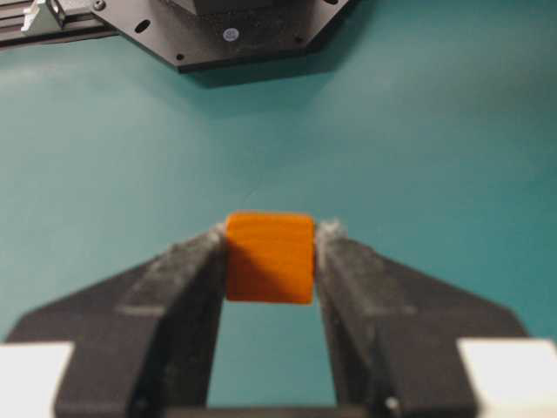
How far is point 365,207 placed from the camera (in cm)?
30.4

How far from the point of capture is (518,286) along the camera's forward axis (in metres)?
0.279

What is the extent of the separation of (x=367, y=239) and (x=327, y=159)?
0.053 meters

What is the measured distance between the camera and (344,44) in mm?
351

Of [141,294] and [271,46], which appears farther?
[271,46]

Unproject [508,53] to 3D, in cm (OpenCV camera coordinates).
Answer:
(14.0, -9.8, 33.9)

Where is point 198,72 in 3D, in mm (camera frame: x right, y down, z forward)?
(-47, -90, 352)

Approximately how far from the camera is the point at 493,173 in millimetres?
307

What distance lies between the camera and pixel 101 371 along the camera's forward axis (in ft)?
0.228

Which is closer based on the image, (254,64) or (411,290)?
(411,290)

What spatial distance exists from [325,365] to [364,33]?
20.6 cm

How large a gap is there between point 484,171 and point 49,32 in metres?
0.283

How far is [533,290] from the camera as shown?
0.912 ft

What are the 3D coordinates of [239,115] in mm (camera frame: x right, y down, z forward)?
(-21, -60, 336)

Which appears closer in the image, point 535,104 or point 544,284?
point 544,284

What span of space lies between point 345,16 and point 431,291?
0.975ft

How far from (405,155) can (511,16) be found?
0.121m

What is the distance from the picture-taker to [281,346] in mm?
274

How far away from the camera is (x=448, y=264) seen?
287 millimetres

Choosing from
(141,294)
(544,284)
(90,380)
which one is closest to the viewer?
(90,380)

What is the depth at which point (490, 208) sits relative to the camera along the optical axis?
0.298 metres

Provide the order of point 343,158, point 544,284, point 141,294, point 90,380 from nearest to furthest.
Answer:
1. point 90,380
2. point 141,294
3. point 544,284
4. point 343,158

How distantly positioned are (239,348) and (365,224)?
0.092 m
